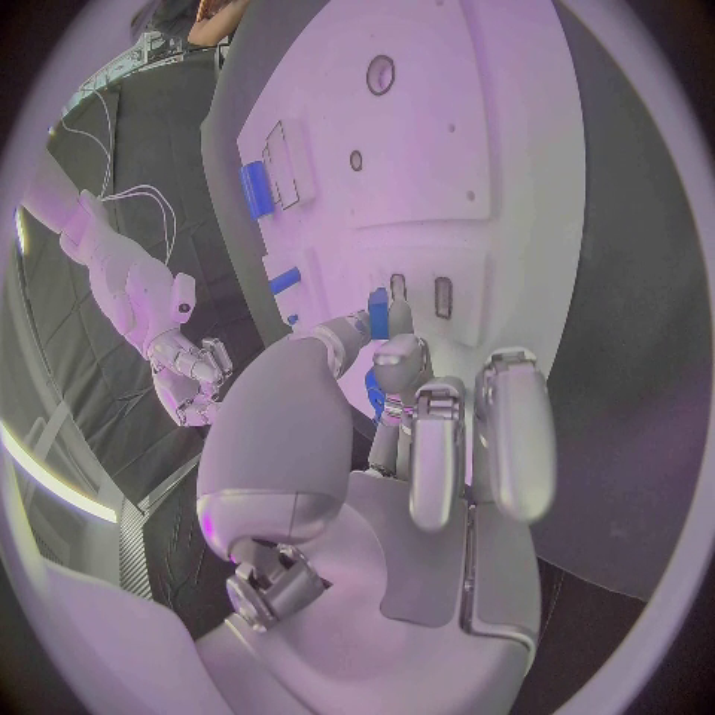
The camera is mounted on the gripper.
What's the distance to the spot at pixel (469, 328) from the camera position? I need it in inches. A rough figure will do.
5 inches.
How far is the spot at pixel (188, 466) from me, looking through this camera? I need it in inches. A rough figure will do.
37 inches.
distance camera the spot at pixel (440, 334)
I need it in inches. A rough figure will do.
6 inches.
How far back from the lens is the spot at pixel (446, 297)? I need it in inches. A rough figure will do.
5 inches.
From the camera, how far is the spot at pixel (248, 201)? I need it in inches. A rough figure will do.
8 inches.
